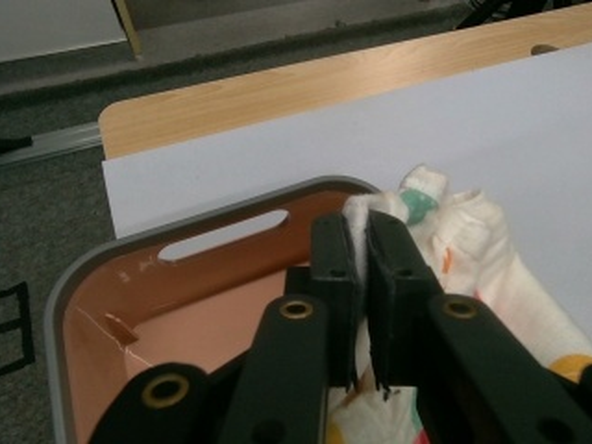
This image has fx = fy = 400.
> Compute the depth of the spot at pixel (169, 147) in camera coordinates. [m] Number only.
0.370
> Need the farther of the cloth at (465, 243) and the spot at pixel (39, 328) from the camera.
spot at pixel (39, 328)
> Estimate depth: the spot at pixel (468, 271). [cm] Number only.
13.3
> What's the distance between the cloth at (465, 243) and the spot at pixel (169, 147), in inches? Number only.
11.9
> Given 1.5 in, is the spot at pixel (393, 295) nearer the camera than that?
No.
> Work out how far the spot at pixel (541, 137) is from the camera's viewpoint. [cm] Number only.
39.9
